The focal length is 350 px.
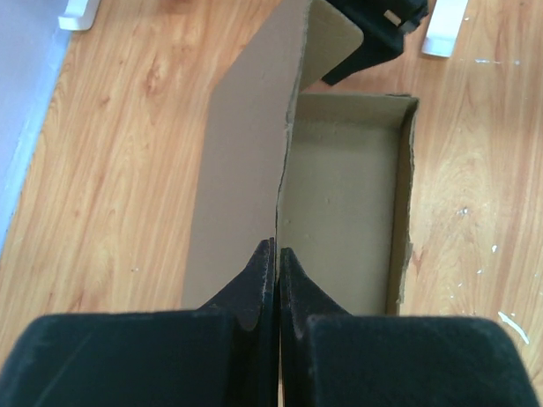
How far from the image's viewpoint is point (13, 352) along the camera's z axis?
33mm

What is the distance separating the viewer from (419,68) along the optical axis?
0.363 m

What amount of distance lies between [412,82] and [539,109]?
0.123 meters

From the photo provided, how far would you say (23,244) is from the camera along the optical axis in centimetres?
45.0

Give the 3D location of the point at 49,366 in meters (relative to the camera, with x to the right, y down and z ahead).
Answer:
(-0.020, 0.015, 0.031)

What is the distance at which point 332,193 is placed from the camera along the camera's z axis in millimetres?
357

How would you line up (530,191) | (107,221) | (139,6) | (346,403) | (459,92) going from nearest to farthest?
(346,403), (530,191), (459,92), (107,221), (139,6)

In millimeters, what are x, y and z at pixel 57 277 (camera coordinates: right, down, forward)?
(-266, 93, 429)

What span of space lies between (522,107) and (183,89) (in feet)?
1.224

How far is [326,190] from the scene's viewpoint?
0.359m

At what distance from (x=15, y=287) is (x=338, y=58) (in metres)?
0.474

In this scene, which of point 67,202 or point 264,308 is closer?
point 264,308

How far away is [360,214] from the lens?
35.0cm

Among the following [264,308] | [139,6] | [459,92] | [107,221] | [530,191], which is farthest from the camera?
[139,6]

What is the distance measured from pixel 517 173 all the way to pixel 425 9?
0.678 feet

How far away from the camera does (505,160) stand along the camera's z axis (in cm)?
32.8

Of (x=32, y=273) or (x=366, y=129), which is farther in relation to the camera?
(x=32, y=273)

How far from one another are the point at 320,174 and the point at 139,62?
28.7cm

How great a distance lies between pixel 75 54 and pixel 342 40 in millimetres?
424

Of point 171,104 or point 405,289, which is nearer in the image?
point 405,289

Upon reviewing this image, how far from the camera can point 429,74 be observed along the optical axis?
35.9 centimetres

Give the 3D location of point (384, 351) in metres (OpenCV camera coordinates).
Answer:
(0.010, 0.014, 0.031)

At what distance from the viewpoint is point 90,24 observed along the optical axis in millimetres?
475
